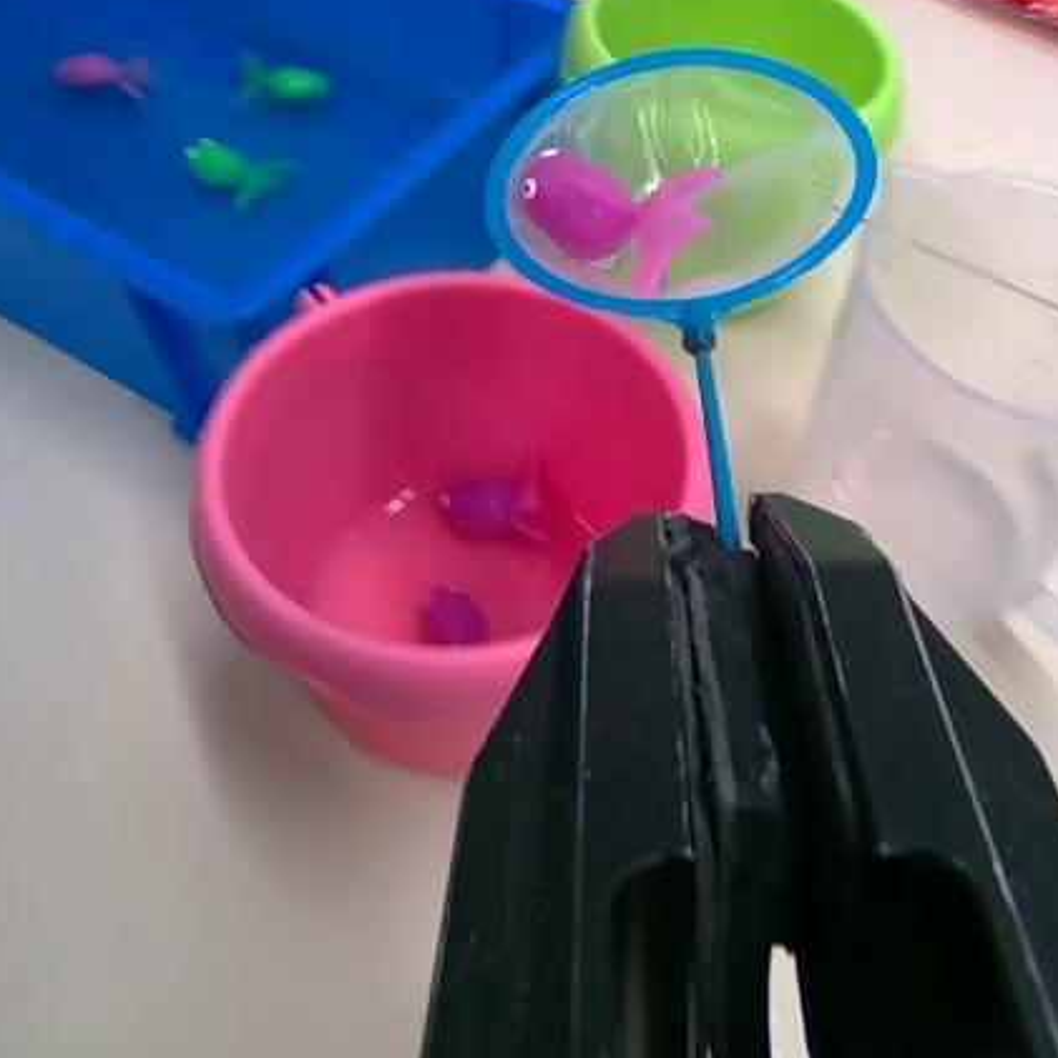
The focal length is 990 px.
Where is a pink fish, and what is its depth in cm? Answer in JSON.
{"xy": [652, 222], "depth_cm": 19.3}
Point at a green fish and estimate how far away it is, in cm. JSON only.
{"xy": [214, 164], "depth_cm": 35.1}
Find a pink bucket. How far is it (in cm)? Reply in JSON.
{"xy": [410, 385], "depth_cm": 24.4}
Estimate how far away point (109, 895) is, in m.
0.22
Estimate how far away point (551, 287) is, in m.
0.19
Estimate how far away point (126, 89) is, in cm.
37.8
